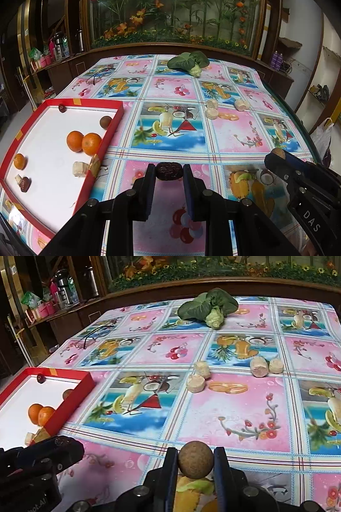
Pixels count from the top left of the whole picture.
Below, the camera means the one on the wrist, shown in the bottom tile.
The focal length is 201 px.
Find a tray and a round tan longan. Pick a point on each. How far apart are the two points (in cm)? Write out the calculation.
Tray: at (73, 397), depth ~ 27.0 cm
Round tan longan: at (195, 459), depth ~ 10.8 cm
Difference across the image ~ 19.2 cm
Depth difference = 27.0 - 10.8 = 16.2 cm
Total distance = sqrt(difference across the image**2 + depth difference**2) = sqrt(19.2**2 + 16.2**2) = 25.1 cm
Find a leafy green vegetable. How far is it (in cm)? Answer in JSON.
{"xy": [212, 308], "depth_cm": 40.6}
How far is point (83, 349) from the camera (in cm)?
45.5
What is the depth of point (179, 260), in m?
1.095
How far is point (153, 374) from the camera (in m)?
0.315
